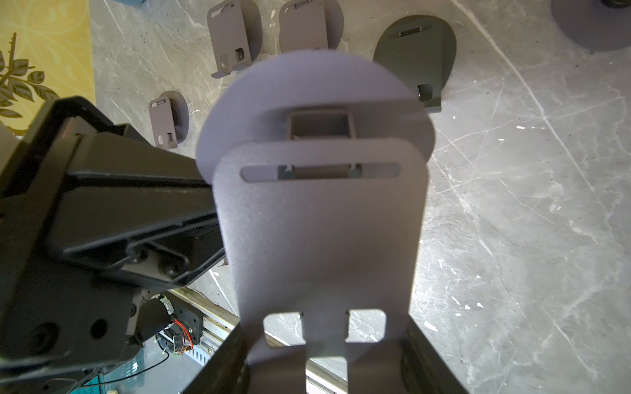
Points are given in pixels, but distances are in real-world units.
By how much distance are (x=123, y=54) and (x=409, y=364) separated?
0.602 meters

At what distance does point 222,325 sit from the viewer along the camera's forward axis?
41.9 cm

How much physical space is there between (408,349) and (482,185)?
22.4cm

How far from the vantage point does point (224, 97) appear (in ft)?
0.193

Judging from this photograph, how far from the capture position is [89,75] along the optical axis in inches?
19.55

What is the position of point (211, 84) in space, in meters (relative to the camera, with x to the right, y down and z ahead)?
(-0.173, -0.165, 0.344)

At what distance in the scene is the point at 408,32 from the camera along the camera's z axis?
224 millimetres

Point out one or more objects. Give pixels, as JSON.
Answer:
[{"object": "back plate", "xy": [320, 232]}]

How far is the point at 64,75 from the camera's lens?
47.1cm

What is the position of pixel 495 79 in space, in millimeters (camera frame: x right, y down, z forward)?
(168, -108, 215)

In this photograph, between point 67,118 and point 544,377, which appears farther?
point 544,377

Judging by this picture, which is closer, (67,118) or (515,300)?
(67,118)

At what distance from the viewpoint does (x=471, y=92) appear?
22.4 centimetres

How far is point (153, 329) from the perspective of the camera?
0.424m

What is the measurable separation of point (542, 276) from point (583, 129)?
0.134 m

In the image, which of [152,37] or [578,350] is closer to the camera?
[578,350]

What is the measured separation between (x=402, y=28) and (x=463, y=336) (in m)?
0.324

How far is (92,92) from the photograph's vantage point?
0.505 metres
